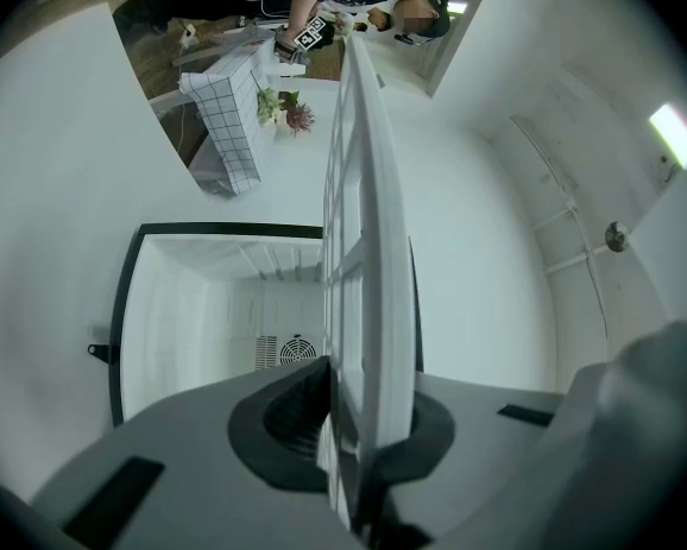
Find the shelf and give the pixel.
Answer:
(361, 238)

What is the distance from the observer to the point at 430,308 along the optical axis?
33.50 inches

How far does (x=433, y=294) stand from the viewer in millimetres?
874

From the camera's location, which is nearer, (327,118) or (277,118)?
(277,118)

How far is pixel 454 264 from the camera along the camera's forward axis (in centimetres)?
95.0

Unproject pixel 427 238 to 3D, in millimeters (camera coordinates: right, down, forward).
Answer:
(478, -207, 965)

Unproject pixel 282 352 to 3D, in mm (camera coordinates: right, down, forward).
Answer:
(-138, 178, 380)

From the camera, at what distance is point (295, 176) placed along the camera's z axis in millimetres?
1022

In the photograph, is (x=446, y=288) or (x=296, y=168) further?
(x=296, y=168)

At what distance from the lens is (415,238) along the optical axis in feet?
3.12

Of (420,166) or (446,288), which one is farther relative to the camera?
(420,166)

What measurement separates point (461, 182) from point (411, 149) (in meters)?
0.47

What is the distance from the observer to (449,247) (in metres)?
0.98

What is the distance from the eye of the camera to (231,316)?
38.4 cm

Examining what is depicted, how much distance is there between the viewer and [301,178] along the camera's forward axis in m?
1.02

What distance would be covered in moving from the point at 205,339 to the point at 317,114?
185.7 cm

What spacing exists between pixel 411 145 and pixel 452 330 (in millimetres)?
1377

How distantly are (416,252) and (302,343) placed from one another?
2.532 feet
